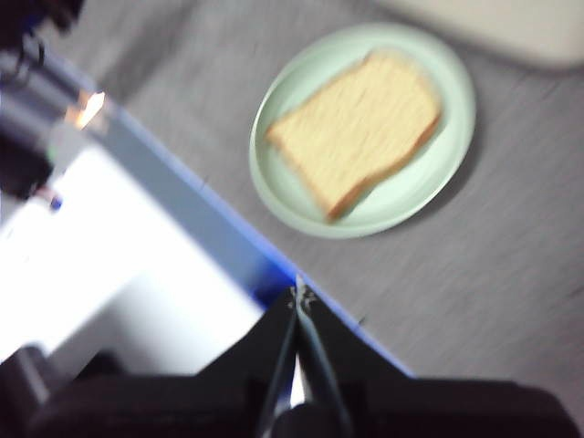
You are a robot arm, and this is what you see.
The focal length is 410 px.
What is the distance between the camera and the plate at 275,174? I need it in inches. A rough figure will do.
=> Roughly 16 inches from the viewpoint.
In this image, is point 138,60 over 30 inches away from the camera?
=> No
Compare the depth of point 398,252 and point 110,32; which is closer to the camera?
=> Point 398,252 is nearer the lens.
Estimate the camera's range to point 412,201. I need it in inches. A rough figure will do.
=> Close to 14 inches.
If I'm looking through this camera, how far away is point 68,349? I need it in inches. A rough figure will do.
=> That's 16 inches.
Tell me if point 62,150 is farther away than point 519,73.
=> Yes
